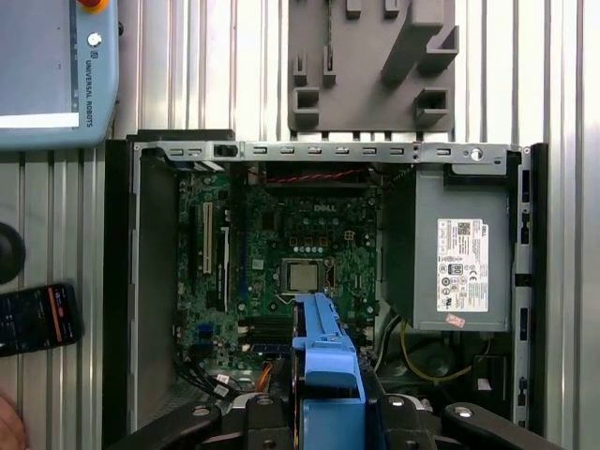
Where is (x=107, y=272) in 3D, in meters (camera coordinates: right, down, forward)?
(-0.158, 0.035, 0.301)

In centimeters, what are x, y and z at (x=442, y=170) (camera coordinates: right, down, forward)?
(11.9, -4.9, 30.7)

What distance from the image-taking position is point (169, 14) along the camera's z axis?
1.559 feet

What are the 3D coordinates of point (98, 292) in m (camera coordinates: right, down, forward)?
(-0.260, 0.081, 0.476)

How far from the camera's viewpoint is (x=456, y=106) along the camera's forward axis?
463 millimetres

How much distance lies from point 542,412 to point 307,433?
0.872 feet

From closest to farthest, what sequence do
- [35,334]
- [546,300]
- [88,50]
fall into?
[546,300] < [88,50] < [35,334]

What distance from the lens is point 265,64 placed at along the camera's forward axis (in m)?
0.470

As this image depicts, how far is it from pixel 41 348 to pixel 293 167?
41.3 cm

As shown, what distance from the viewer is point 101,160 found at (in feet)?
1.563

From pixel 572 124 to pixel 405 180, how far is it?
0.280 meters

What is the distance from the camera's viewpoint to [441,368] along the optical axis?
17.75 inches

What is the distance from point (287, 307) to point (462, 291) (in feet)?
0.701

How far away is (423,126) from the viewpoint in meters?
0.458

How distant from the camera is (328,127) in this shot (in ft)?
1.510

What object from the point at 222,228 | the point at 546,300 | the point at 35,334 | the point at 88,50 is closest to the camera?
the point at 546,300

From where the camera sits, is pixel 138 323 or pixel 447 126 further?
pixel 447 126

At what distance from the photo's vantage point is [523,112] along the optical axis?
1.507 ft

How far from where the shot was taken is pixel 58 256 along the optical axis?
1.567 ft

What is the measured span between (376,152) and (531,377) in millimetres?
220

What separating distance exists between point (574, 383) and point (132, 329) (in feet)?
1.692

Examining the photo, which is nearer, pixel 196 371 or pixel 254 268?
pixel 196 371

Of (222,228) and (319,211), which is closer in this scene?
(222,228)
